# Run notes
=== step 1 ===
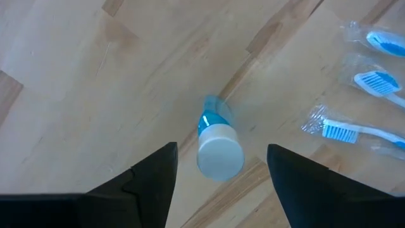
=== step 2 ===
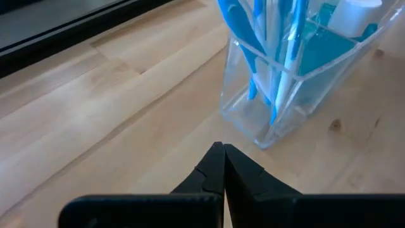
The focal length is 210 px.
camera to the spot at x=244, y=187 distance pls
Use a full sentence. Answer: From where the picture was taken, the spot at x=244, y=187 is about 6.6 cm away.
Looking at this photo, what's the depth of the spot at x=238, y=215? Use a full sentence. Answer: Seen from the camera, the spot at x=238, y=215 lies at a depth of 7.5 cm.
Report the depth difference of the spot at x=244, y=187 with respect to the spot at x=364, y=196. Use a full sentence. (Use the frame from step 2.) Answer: The extra depth of the spot at x=244, y=187 over the spot at x=364, y=196 is 3.1 cm.
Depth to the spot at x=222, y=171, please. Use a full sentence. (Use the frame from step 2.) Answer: The depth of the spot at x=222, y=171 is 7.4 cm.
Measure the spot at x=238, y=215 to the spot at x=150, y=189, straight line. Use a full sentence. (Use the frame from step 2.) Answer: The 3D distance between the spot at x=238, y=215 and the spot at x=150, y=189 comes to 12.1 cm.
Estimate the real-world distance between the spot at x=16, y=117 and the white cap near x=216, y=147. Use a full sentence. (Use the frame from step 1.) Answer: distance from the spot at x=16, y=117 to the white cap near x=216, y=147 is roughly 19.9 cm
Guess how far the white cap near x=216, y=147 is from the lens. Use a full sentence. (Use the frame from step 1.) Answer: The picture puts the white cap near x=216, y=147 at a depth of 9.5 cm.
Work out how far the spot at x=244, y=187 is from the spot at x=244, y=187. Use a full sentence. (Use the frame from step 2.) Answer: The actual distance between the spot at x=244, y=187 and the spot at x=244, y=187 is close to 0.1 cm.
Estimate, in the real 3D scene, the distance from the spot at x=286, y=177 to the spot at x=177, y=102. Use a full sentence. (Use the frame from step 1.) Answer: distance from the spot at x=286, y=177 to the spot at x=177, y=102 is roughly 11.9 cm
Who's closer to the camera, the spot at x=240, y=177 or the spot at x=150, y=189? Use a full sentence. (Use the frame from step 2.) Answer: Of the spot at x=240, y=177 and the spot at x=150, y=189, the camera is closer to the spot at x=240, y=177.
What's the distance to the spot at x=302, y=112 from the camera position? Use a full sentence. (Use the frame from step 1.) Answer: The distance between the camera and the spot at x=302, y=112 comes out to 18.0 cm.
